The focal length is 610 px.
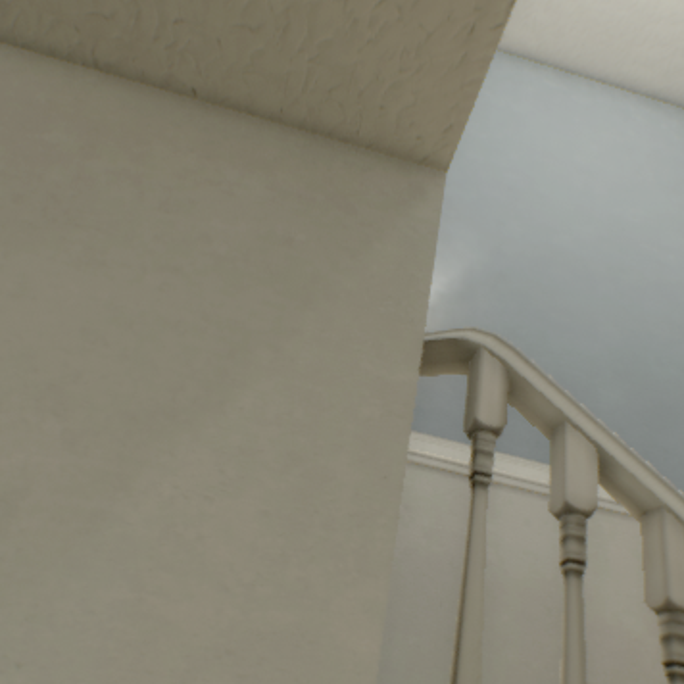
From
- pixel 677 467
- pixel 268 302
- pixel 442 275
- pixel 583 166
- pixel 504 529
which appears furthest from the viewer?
pixel 583 166

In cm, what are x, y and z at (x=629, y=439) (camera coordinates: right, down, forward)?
(109, 38, 230)

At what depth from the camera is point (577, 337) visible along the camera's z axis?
2542 mm

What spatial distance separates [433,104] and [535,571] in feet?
5.09

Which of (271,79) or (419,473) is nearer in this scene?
(271,79)

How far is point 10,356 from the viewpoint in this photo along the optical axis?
69 centimetres

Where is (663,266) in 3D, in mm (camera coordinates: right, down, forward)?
(1471, -320, 2890)

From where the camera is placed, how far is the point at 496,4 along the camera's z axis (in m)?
0.82

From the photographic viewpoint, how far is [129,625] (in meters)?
0.55

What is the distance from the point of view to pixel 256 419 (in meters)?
0.70

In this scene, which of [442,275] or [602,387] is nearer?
[602,387]

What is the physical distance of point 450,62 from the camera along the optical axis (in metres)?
0.88

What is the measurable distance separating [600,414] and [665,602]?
1767 mm

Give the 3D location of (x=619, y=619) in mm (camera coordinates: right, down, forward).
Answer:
(908, 910, 1873)

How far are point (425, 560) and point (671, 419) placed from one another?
121 cm

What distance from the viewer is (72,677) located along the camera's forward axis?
515mm

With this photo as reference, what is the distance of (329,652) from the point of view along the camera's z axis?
57cm

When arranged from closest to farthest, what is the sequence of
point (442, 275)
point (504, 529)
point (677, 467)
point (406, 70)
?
point (406, 70) → point (504, 529) → point (677, 467) → point (442, 275)

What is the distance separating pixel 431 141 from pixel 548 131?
2596mm

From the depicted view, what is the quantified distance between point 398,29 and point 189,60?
0.30m

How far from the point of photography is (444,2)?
827mm

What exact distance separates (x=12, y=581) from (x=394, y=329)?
52 cm

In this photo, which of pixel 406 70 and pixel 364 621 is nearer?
pixel 364 621
